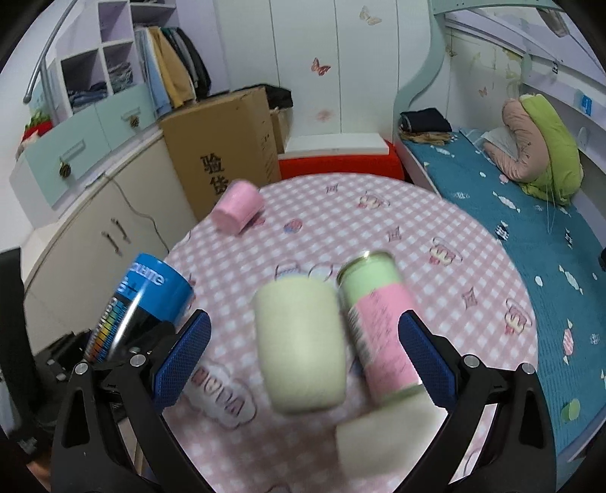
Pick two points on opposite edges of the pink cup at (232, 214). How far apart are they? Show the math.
Actual size ≈ 8.9 cm
Edge pixels: (219, 230), (255, 187)
Size in pixels = √((255 - 219)² + (230 - 187)²) = 56 px
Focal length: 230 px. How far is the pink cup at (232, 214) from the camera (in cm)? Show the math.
Depth = focal length × actual size / size in pixels = 230 × 8.9 / 56 = 36.6 cm
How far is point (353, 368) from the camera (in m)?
0.203
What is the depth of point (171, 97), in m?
0.853
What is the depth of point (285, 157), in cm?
132.2
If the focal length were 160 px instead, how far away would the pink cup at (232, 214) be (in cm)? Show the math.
Depth = focal length × actual size / size in pixels = 160 × 8.9 / 56 = 25.4 cm
